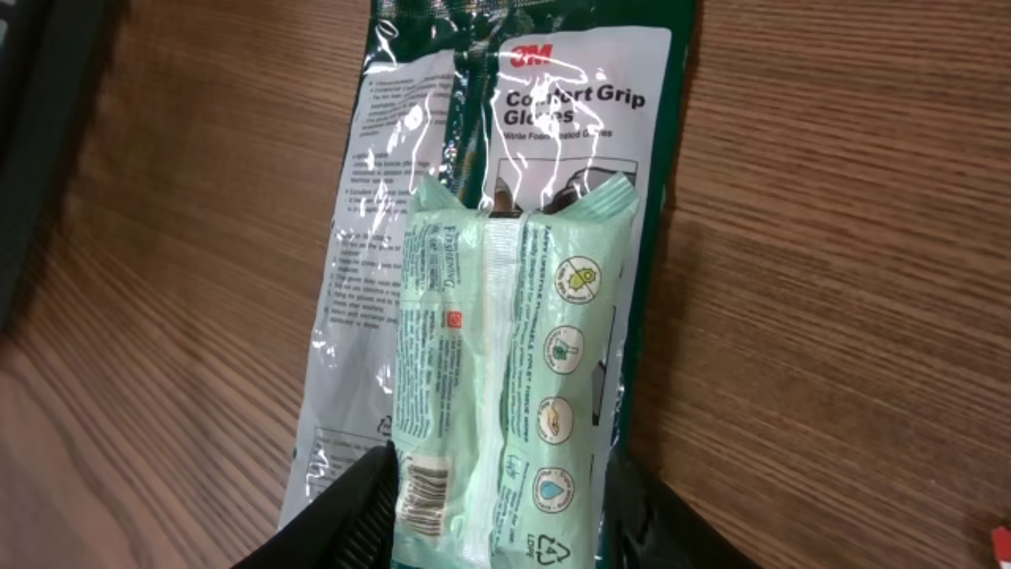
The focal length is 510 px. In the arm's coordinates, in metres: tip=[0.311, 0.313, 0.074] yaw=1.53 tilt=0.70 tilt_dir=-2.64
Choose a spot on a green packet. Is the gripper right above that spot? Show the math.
Green packet: at (485, 435)
Spot straight below the gripper: (580, 434)
Gap right in the image ≈ -0.032 m
Gap up in the image ≈ -0.003 m
Image right, in the arm's axes = (cos(yaw), sin(yaw)) = (cos(1.53), sin(1.53)) = (0.041, 0.999)
Image up, in the arm's axes = (-sin(yaw), cos(yaw)) = (-0.999, 0.041)
Move = gap right * image right + gap up * image up = -0.032 * (0.041, 0.999) + (-0.003) * (-0.999, 0.041) = (0.002, -0.032) m
Target = tip + move = (0.311, 0.313) + (0.002, -0.032) = (0.313, 0.281) m
Distance to move = sqrt(0.002^2 + (-0.032)^2) = 0.032 m
Lined up (within 0.02 m)? 0.032 >= 0.02, so no
